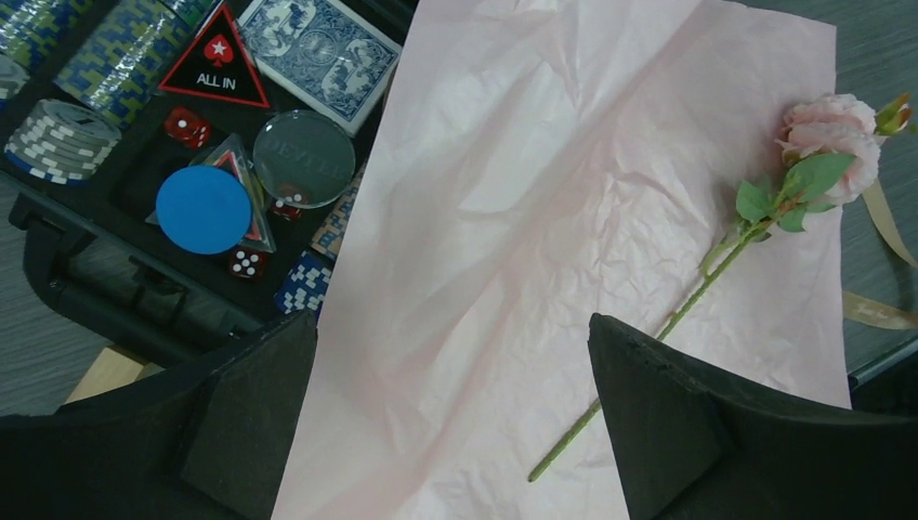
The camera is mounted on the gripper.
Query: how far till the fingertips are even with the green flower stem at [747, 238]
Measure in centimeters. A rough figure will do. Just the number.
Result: 19
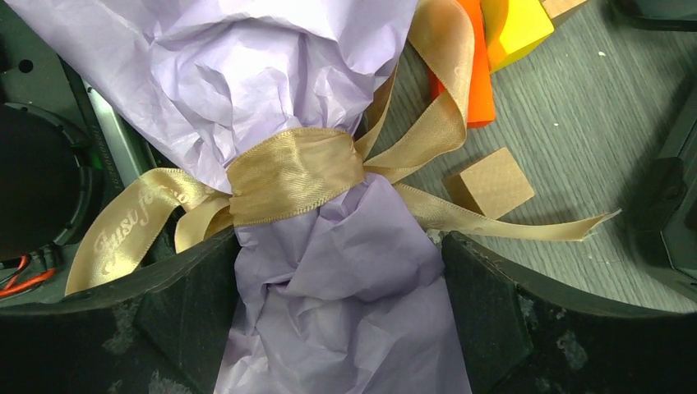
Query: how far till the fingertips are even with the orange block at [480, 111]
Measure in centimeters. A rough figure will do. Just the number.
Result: 5
